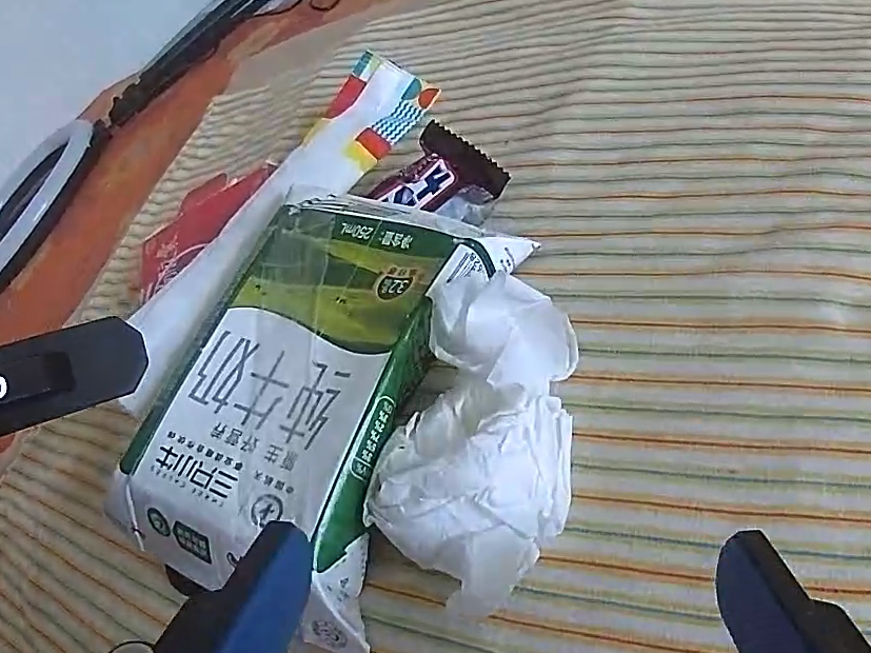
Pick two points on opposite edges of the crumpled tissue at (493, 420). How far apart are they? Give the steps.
Real size ~ 7.7 cm
Opposite edges: (445, 573), (536, 289)
Size in pixels = sqrt((536 - 445)**2 + (573 - 289)**2) = 298 px
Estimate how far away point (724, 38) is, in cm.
24.9
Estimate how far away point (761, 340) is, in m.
0.172
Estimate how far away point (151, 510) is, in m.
0.162
